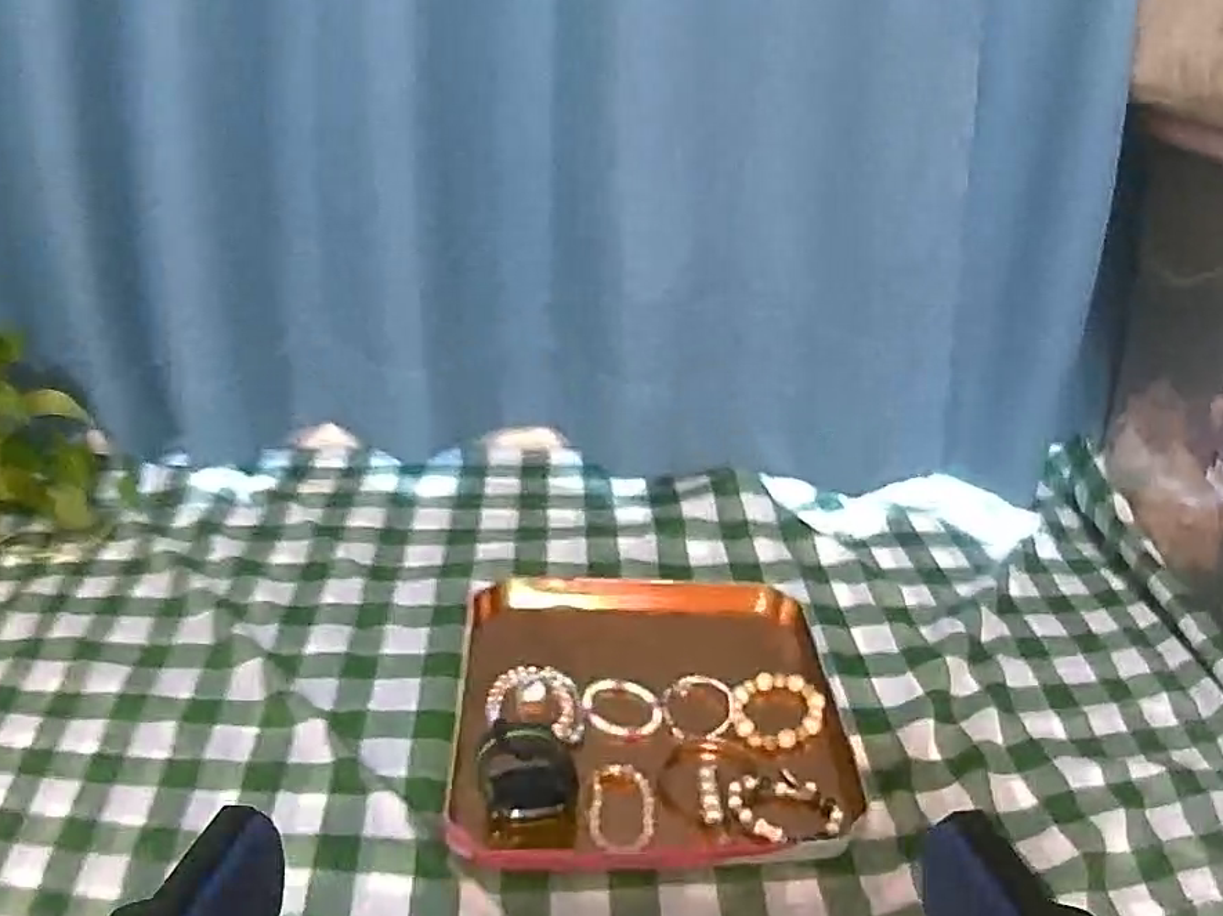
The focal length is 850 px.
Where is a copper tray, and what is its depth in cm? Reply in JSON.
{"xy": [652, 633], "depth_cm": 64.3}
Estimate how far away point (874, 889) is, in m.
0.455
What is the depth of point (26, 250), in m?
0.635
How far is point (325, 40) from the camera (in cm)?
58.7
